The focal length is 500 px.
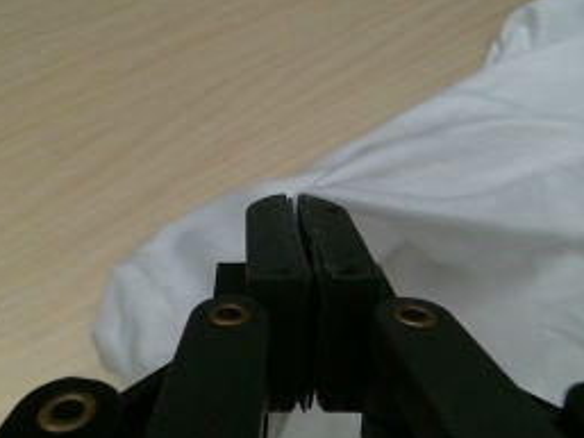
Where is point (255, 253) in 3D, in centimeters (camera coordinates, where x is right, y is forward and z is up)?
(-0.7, 8.8, -0.6)

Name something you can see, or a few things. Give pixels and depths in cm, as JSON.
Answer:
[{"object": "white cloth", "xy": [471, 180], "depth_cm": 21.8}]

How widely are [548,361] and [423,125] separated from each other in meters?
0.12

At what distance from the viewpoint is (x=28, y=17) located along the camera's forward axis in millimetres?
325

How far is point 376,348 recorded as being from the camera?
75 millimetres

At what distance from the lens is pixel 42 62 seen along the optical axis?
0.957ft

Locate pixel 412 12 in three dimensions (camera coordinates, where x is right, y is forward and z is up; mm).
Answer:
(72, 303, 125)

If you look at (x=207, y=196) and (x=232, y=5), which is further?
(x=232, y=5)

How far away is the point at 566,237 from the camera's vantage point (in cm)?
19.9

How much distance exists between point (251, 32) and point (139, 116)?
0.299ft

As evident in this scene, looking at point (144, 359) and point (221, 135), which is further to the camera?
point (221, 135)

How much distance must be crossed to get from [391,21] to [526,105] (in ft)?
0.32

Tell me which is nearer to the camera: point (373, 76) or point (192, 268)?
point (192, 268)

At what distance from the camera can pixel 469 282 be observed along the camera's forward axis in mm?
194

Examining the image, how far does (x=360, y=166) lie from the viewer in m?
0.23

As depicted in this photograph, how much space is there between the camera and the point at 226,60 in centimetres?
28.3

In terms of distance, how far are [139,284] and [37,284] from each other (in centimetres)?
4.6

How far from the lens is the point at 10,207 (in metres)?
0.22
